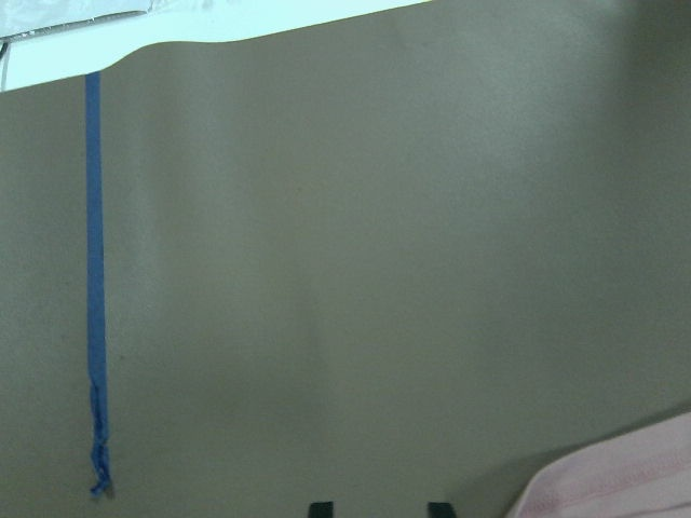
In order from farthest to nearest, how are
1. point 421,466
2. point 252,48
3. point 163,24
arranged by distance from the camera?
point 163,24
point 252,48
point 421,466

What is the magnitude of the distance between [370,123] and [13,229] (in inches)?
8.65

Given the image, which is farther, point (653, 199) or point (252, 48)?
point (252, 48)

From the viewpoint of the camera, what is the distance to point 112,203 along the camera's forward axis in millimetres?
295

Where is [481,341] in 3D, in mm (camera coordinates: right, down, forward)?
(67, 39, 249)

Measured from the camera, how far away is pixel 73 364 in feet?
0.864

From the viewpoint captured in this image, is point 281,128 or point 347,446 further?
point 281,128

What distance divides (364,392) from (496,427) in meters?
0.064

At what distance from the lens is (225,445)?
0.797 feet

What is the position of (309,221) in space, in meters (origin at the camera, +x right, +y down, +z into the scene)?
(-0.020, -0.022, 0.280)

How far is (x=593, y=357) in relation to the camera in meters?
0.242

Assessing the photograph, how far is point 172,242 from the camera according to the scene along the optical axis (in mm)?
283

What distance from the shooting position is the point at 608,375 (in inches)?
9.39

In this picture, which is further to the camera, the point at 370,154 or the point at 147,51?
the point at 147,51

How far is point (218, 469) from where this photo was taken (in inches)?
9.41

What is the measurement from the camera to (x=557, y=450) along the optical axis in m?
0.229

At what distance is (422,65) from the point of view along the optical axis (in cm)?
31.0

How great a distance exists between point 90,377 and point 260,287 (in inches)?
3.89

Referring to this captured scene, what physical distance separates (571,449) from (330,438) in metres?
0.111

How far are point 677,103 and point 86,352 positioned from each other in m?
0.356

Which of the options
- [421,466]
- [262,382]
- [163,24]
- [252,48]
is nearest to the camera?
[421,466]

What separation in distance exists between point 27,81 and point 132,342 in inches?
13.77

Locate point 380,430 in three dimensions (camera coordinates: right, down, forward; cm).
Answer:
(1.6, 8.0, 23.9)
